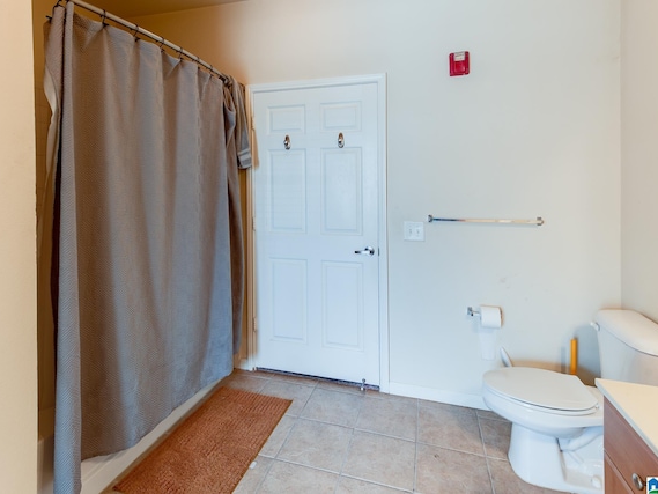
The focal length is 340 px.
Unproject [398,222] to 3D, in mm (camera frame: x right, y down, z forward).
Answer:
(431, -151, 2151)

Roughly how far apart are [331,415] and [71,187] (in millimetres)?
1732

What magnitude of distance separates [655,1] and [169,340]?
2.69m

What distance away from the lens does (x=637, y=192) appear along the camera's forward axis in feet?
5.45

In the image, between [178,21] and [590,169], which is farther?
[178,21]

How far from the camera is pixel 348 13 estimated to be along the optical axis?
6.97 ft

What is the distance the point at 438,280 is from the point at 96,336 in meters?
1.79

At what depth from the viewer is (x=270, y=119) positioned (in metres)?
2.33

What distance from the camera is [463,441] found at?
1.82 m

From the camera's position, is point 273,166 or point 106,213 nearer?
point 106,213

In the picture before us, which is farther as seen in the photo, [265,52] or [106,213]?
[265,52]

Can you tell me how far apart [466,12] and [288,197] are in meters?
1.49

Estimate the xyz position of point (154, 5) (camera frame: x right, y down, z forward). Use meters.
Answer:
(-1.22, -1.68, 2.36)

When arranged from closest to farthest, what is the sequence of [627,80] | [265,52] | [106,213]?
[106,213] < [627,80] < [265,52]

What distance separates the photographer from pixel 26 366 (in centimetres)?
93

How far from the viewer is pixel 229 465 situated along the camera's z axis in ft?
5.32

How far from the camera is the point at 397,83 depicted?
6.83 feet

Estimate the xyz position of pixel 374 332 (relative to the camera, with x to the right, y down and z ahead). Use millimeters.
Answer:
(293, 560, 2252)

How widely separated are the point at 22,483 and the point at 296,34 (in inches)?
98.4

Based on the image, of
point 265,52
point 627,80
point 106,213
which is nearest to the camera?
point 106,213

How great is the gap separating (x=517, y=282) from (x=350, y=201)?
109cm

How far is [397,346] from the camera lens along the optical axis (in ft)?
7.27

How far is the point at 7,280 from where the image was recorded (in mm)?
882
